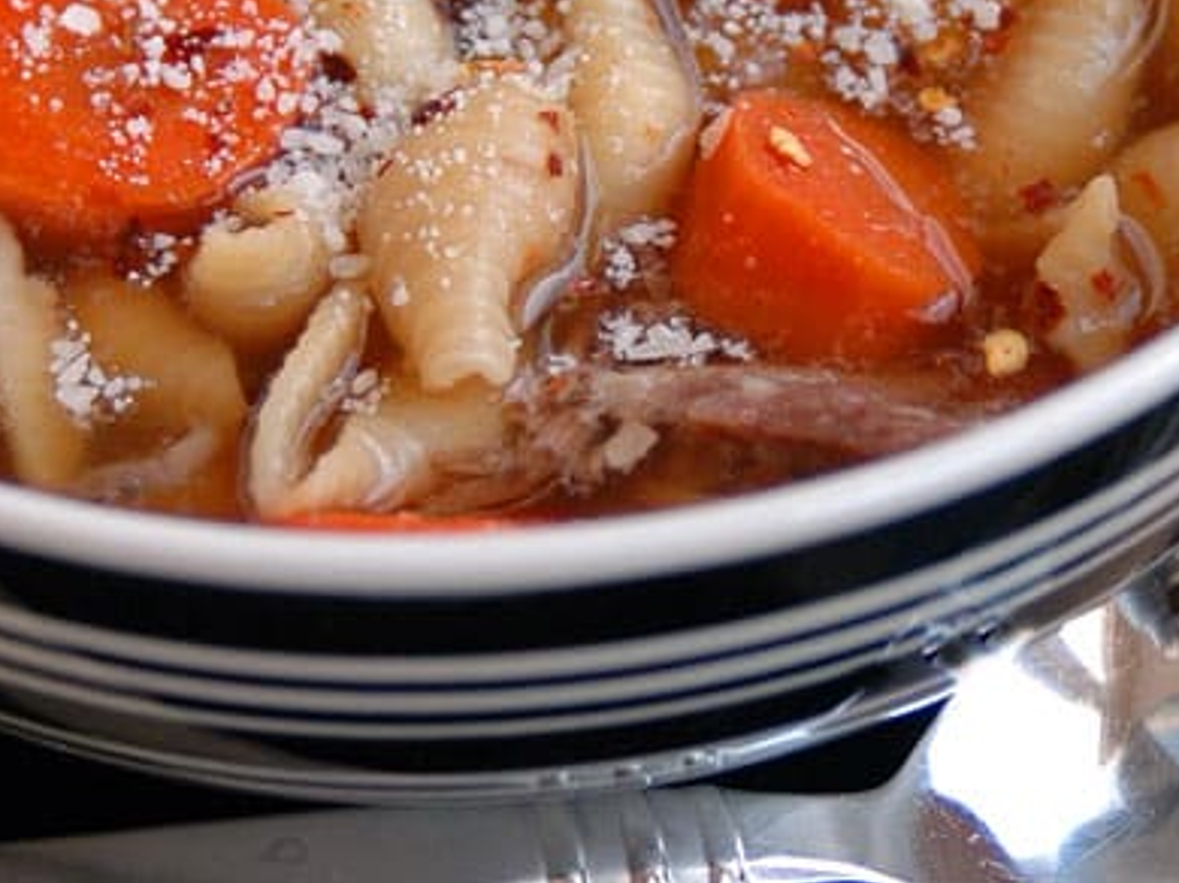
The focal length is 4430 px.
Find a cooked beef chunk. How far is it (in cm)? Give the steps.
Location: (730, 412)
Opposite edges: (536, 412), (974, 412)
Size in the image = 974 - 536 = 438 px
Actual size ~ 3.0 cm
Distance = focal length * actual size / size in the image = 4430 * 3.0 / 438 = 30.3 cm
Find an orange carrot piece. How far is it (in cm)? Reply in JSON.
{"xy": [113, 83], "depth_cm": 32.3}
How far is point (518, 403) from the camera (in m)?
0.309
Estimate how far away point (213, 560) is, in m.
0.259
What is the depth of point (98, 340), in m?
0.316
